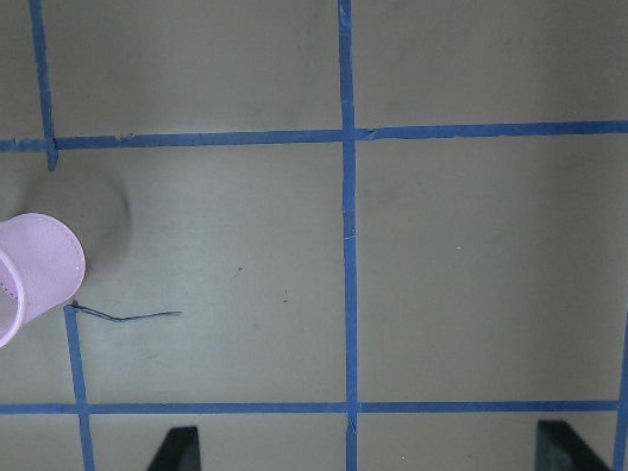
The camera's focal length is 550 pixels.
Could you work out the distance between pixel column 258, row 452 and pixel column 256, row 277, in inches?
6.5 inches
does pixel column 287, row 439 exceed 10 inches in distance from the camera
yes
Camera-to-pixel column 258, row 452 range, in inches?
20.0 inches
What's the camera's distance to pixel column 112, row 385, in inches?
19.8 inches
Find the distance between pixel column 625, row 267 and the camera. Give it in inches.
17.9 inches
